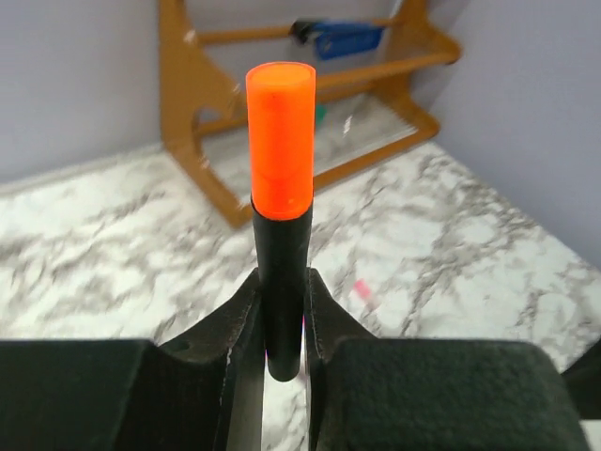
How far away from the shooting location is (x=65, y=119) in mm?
423

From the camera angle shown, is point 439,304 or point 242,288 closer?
point 242,288

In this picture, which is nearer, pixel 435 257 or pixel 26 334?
pixel 26 334

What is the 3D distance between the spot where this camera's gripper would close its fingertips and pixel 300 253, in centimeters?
4.5

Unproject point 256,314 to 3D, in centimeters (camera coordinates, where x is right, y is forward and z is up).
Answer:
(-1.3, 10.2, -2.3)

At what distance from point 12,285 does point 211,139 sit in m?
0.318

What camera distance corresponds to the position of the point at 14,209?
16.03 inches

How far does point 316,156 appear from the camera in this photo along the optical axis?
24.18 inches

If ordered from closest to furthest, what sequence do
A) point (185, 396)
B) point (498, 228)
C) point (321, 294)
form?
point (185, 396) < point (321, 294) < point (498, 228)

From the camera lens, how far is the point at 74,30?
14.38 inches

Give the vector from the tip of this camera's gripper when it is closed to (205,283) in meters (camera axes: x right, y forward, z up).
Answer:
(-0.104, 0.264, -0.041)

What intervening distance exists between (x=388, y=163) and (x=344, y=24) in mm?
243

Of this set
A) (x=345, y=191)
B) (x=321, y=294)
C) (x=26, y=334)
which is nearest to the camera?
(x=321, y=294)

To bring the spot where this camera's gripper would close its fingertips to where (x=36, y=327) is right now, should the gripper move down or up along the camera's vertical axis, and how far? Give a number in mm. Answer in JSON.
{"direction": "down", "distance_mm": 71}

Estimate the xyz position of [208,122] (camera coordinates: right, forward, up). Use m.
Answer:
(-0.144, 0.552, 0.161)

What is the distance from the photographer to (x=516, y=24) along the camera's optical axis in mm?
597

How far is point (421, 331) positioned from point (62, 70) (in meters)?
0.498

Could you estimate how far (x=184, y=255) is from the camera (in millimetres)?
429

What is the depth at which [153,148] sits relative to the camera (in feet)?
1.734

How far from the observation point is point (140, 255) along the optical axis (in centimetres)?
41.3

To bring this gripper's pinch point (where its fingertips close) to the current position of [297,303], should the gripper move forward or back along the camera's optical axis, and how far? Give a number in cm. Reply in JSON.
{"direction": "back", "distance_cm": 3.1}

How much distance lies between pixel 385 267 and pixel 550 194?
15.40 inches

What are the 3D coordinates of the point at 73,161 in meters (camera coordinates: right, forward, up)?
(-0.294, 0.466, 0.088)

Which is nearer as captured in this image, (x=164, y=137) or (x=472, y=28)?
(x=164, y=137)

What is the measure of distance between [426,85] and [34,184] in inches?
27.06

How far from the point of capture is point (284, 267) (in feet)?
0.348

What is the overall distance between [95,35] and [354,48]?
0.344 meters
